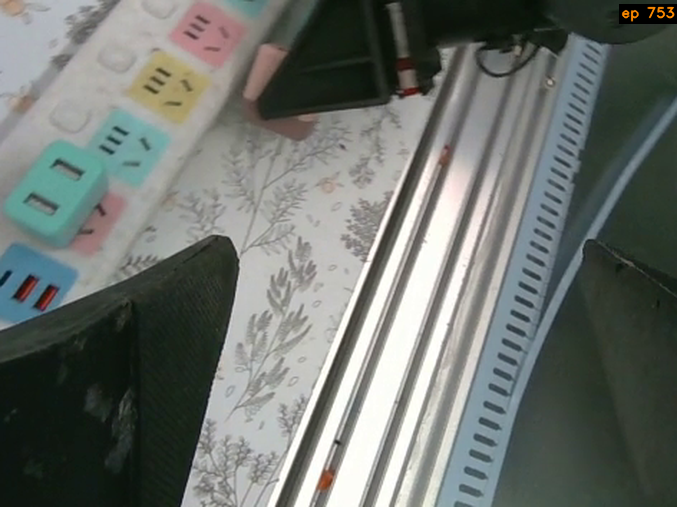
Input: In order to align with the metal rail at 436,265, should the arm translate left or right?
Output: right
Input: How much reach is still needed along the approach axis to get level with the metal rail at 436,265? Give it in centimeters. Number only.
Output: 12.7
